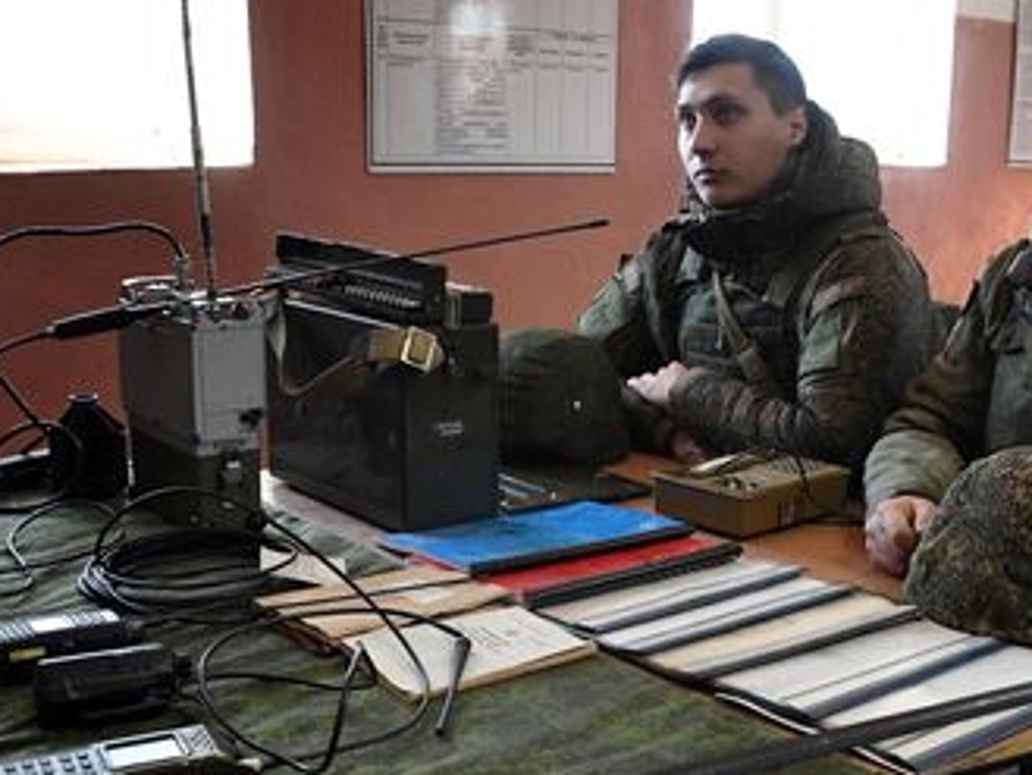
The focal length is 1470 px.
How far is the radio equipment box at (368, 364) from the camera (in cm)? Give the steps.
Endpoints: (383, 253), (383, 529)
Real span ≈ 32.2 cm
Span in the image = 529 - 253 = 276 px
Depth = focal length * real span / span in the image = 1470 * 32.2 / 276 = 171.5 cm
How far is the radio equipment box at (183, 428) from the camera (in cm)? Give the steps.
Endpoints: (191, 307), (191, 526)
Real span ≈ 24.0 cm
Span in the image = 526 - 307 = 219 px
Depth = focal length * real span / span in the image = 1470 * 24.0 / 219 = 161.1 cm
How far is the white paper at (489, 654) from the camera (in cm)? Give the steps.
Endpoints: (380, 681), (590, 641)
Real span ≈ 19.4 cm
Span in the image = sqrt((590 - 380)^2 + (681 - 641)^2) = 214 px
Depth = focal length * real span / span in the image = 1470 * 19.4 / 214 = 133.3 cm
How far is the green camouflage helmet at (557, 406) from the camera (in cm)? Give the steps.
Endpoints: (564, 329), (564, 466)
Real span ≈ 19.2 cm
Span in the image = 466 - 329 = 137 px
Depth = focal length * real span / span in the image = 1470 * 19.2 / 137 = 206.0 cm
